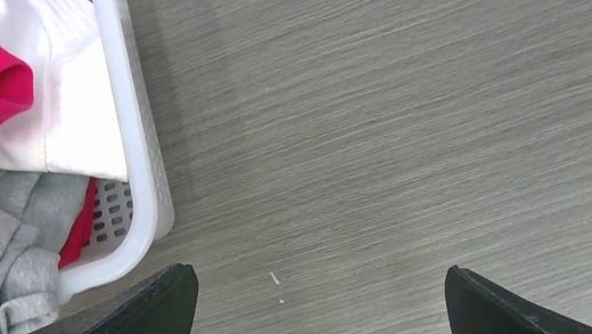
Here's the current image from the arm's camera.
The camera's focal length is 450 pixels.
Question: Which half of the picture would contain the part of the cloth at (x=37, y=18), left or right, after a flip that keeps the left and right edges where they are?
Answer: Left.

Question: Is the horizontal gap from the cloth at (x=37, y=18) to the right edge bigger than half the image width?
Answer: Yes.

Question: Were the photo reflected across its horizontal midline, where would the white basket at (x=125, y=241) end up, left or right?
Answer: Left.

